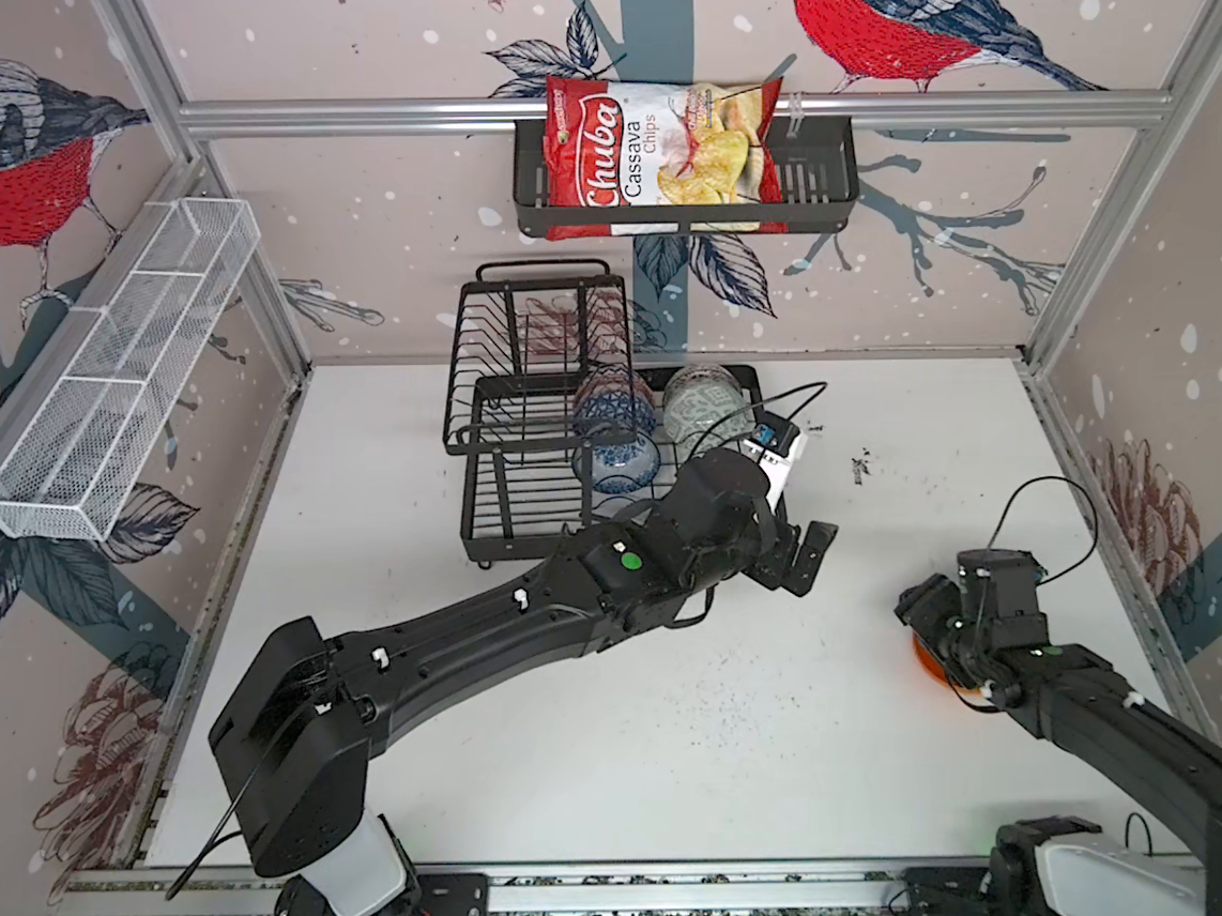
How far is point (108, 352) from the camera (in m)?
0.801
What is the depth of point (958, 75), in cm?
96.4
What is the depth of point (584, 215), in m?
0.929
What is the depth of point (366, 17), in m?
0.919
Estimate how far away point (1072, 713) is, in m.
0.591
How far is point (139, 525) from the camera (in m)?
0.902
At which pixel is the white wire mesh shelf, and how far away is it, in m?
(82, 448), 0.730 m
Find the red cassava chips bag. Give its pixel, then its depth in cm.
(610, 142), 90.8 cm
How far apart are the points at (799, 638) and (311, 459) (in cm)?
72.7
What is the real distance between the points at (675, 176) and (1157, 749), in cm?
70.8
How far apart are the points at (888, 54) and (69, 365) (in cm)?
95.9
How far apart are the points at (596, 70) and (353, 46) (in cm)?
29.2
